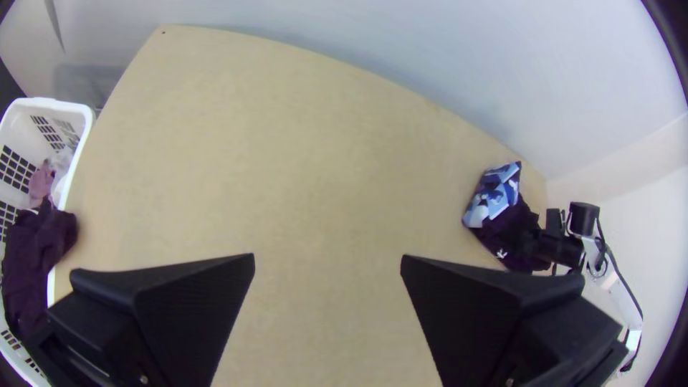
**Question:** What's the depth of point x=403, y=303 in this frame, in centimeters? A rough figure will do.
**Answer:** 34 cm

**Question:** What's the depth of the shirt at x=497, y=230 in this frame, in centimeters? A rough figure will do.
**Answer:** 39 cm

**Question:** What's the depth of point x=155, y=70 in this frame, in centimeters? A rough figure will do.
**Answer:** 29 cm

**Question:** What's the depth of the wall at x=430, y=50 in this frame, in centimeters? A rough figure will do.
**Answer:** 39 cm

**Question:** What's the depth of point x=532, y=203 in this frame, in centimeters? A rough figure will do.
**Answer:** 57 cm

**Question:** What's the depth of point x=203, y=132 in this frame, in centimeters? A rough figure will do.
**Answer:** 30 cm

